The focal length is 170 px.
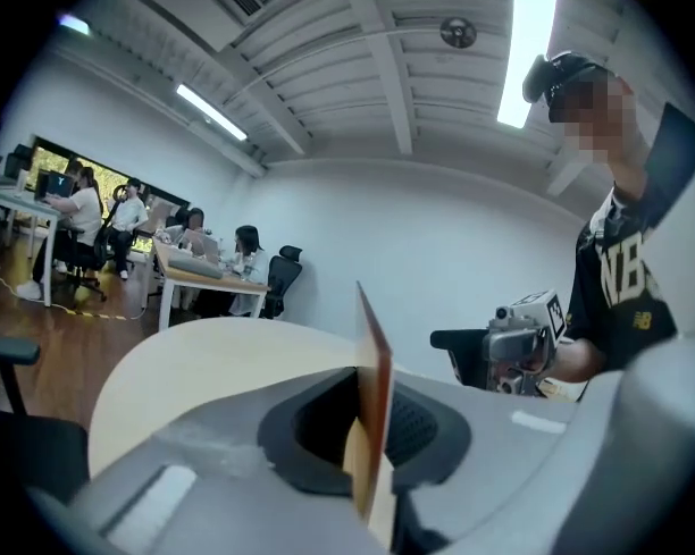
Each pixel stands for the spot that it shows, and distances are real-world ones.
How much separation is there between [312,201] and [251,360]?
217.6 centimetres

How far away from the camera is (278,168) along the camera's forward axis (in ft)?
8.638

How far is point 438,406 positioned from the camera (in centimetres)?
6.5

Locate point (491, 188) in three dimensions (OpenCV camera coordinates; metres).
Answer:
(1.488, -0.940, 1.355)

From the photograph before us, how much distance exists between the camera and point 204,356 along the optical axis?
0.323 metres

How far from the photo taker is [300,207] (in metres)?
2.246

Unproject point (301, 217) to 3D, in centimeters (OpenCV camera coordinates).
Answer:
(-61.8, -80.8, 220.7)

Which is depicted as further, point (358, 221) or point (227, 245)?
point (227, 245)

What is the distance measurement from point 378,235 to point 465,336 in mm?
1649

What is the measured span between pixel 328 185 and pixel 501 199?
203.5 centimetres

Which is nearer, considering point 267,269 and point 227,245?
point 267,269

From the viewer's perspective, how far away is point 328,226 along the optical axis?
2.011 meters

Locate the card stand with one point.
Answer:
(373,395)

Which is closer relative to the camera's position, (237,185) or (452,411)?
(452,411)

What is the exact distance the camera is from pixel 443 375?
4.300ft

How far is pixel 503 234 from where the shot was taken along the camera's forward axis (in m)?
1.271

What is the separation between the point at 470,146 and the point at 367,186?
50.22 inches

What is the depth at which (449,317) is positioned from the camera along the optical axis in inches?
54.42
